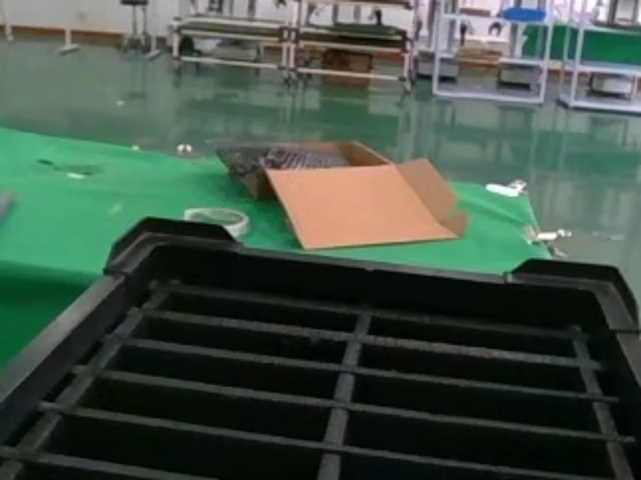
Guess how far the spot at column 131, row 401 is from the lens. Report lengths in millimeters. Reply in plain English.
The spot at column 131, row 401 lies at roughly 426 mm from the camera.
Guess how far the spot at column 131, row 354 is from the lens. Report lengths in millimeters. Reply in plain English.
The spot at column 131, row 354 lies at roughly 462 mm from the camera.
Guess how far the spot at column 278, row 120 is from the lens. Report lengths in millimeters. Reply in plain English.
The spot at column 278, row 120 lies at roughly 5000 mm from the camera.
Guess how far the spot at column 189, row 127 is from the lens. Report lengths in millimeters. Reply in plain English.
The spot at column 189, row 127 lies at roughly 4610 mm from the camera.
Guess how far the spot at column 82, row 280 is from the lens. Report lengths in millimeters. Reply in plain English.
The spot at column 82, row 280 lies at roughly 924 mm from the camera.
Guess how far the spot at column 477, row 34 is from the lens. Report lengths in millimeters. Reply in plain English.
The spot at column 477, row 34 lies at roughly 6357 mm from the camera.
